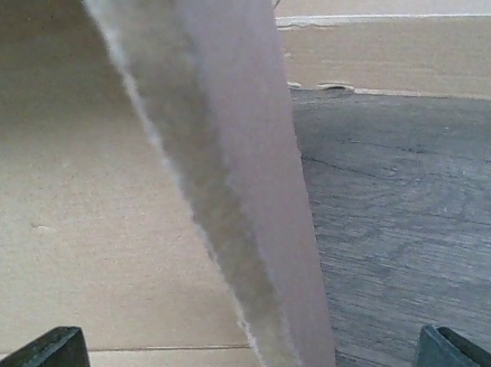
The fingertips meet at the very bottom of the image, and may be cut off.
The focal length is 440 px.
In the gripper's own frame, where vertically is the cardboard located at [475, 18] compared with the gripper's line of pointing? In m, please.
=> About 0.060 m up.
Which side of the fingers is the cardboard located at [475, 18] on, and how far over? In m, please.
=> 0.119 m to the right to line up with the cardboard located at [475, 18].
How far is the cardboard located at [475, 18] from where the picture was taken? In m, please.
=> Approximately 0.228 m.
